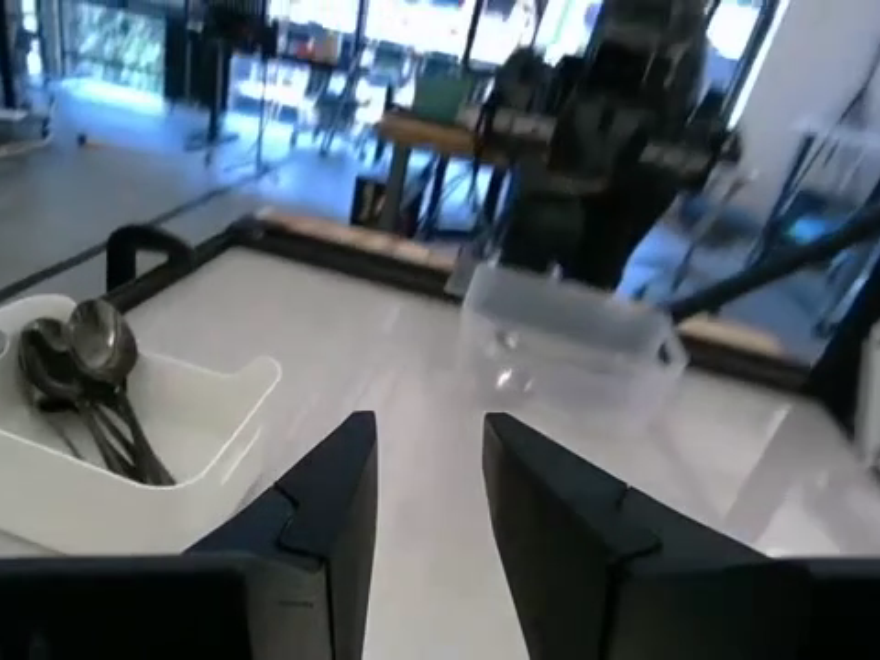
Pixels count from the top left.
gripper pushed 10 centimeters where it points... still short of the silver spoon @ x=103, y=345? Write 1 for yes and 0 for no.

1

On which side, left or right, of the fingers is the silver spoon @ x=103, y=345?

left

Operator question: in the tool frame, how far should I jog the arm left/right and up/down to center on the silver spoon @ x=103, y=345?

left: 19.6 centimeters and down: 8.8 centimeters

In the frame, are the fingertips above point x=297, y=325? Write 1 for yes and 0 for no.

0

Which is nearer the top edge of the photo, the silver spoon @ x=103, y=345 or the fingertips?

the silver spoon @ x=103, y=345

